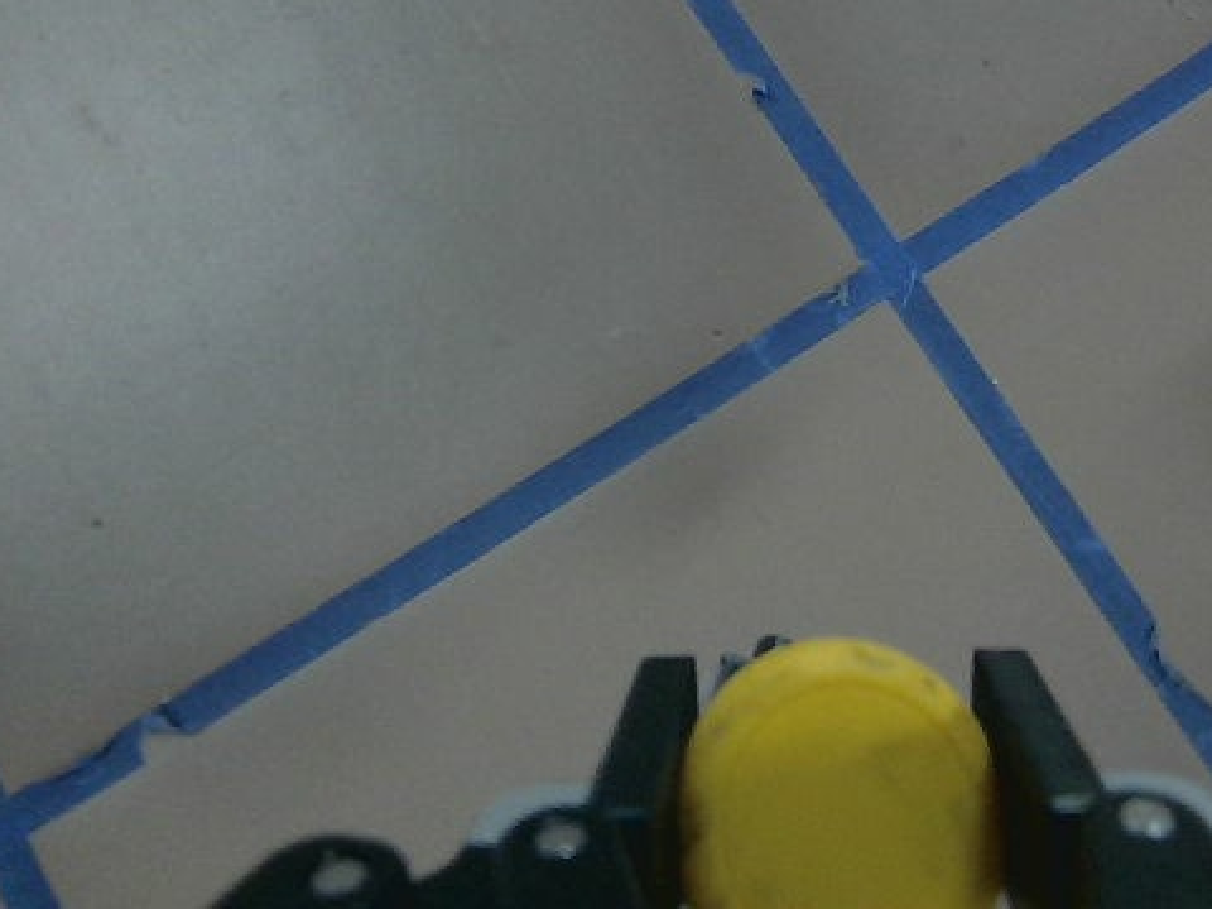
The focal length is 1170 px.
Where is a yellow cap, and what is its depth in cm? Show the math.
Location: (834, 781)
Edge pixels: (685, 773), (991, 773)
Size in pixels = 991 - 685 = 306 px
Actual size ~ 3.5 cm
Distance = focal length * actual size / size in pixels = 1170 * 3.5 / 306 = 13.4 cm
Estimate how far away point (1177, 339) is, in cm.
29.2
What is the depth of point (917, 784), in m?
0.135
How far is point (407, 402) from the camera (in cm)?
28.3
